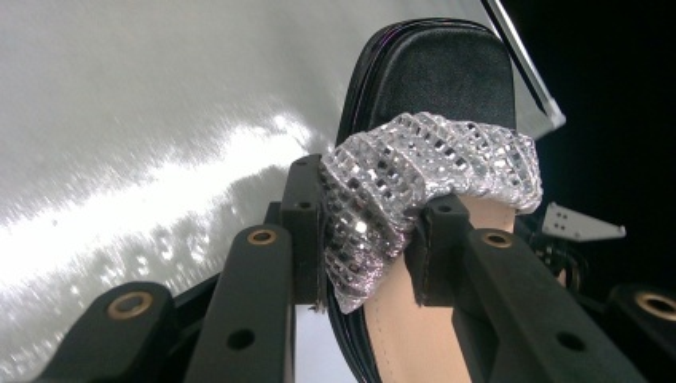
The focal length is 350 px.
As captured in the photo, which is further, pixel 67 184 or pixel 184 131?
pixel 184 131

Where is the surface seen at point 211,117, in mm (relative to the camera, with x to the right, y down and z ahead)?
(-125, -74, 341)

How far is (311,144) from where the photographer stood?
40.0cm

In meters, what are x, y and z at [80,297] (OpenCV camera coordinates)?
(-0.184, 0.075, 0.245)

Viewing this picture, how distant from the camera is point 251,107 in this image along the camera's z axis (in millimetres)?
370

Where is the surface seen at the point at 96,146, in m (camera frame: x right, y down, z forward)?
(-0.196, -0.037, 0.278)

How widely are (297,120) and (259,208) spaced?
0.118 meters

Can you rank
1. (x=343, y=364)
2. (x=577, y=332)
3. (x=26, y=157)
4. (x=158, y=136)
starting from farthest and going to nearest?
(x=343, y=364) → (x=158, y=136) → (x=26, y=157) → (x=577, y=332)

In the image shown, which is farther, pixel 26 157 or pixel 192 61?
pixel 192 61

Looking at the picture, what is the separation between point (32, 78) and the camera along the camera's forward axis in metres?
0.267

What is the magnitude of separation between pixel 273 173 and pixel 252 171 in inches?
0.88

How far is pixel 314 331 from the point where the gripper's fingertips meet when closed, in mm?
264

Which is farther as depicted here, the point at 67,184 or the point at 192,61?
the point at 192,61

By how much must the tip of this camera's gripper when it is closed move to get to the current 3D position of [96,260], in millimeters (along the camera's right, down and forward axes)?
(-190, 50, 145)

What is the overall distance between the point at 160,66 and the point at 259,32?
128 millimetres

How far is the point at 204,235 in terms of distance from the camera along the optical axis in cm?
30.5

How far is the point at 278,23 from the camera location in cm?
42.4

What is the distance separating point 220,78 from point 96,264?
0.208 meters

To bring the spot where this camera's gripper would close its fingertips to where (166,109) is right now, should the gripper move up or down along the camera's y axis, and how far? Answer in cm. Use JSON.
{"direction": "up", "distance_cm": 7.8}

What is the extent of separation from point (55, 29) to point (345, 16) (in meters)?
0.318

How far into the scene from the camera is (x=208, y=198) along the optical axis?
316mm

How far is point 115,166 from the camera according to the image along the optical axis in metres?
0.281

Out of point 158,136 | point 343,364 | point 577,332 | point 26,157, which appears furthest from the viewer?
point 343,364

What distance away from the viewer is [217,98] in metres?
0.351

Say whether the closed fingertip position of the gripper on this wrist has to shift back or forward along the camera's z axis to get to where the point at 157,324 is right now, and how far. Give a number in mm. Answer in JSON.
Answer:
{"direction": "back", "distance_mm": 58}

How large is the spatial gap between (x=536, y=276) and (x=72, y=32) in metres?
0.379

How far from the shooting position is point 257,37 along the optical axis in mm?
401
